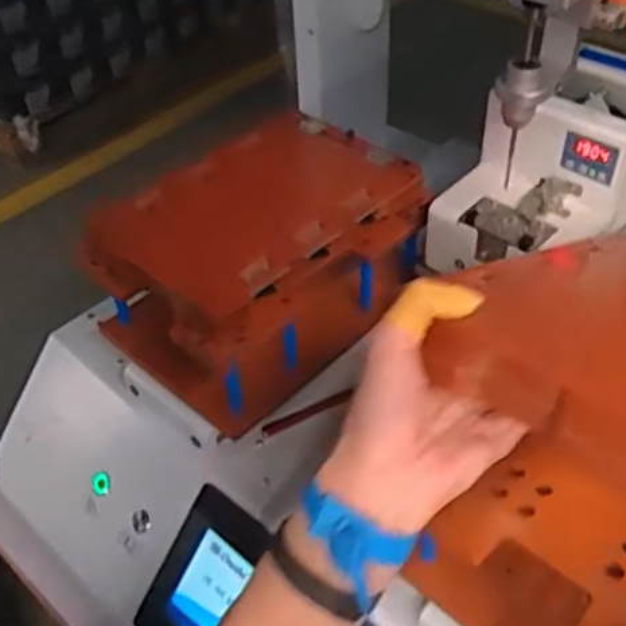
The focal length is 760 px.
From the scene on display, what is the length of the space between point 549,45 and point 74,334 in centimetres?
52.6

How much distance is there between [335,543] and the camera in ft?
1.18

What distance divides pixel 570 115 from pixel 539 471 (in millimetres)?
286

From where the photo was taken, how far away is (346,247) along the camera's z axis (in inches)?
25.95

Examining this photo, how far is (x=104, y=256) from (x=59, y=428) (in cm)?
22.4

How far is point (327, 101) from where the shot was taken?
94.1 centimetres

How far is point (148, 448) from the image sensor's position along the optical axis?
74.5 centimetres

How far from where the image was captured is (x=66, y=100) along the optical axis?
219.0cm

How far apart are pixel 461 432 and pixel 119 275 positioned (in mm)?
343

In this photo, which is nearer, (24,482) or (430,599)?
(430,599)

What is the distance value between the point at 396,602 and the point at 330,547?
0.22 meters

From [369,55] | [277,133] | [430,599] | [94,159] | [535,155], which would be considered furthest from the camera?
[94,159]

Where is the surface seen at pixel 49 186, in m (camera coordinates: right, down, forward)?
(-0.745, -0.358, 2.157)

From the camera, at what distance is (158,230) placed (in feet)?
2.11

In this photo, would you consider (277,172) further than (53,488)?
No

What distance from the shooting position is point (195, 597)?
0.66 metres

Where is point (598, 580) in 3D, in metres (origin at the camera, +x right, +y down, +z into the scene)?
(0.166, 0.156, 0.442)

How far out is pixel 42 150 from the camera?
85.01 inches

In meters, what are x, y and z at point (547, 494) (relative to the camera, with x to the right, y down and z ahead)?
(0.149, 0.116, 0.483)

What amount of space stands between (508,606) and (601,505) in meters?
0.10

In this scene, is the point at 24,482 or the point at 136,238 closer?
the point at 136,238

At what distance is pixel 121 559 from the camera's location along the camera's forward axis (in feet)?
2.38

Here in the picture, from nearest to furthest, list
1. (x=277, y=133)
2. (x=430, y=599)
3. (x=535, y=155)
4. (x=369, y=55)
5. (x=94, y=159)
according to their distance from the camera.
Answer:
(x=430, y=599)
(x=535, y=155)
(x=277, y=133)
(x=369, y=55)
(x=94, y=159)
